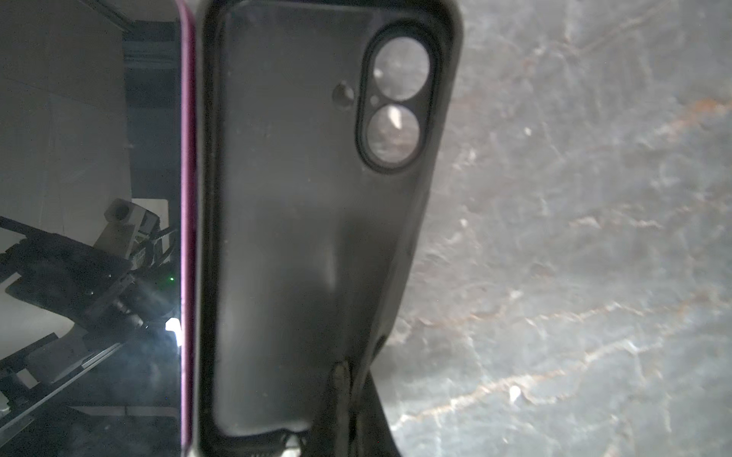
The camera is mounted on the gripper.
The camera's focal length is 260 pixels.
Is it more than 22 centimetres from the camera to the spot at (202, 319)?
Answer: Nope.
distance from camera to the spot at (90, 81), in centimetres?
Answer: 7.8
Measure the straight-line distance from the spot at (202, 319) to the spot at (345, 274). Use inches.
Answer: 2.0
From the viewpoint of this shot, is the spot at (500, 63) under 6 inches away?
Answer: Yep.
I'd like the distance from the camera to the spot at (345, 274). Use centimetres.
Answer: 9.4
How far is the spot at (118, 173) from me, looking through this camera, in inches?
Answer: 3.1
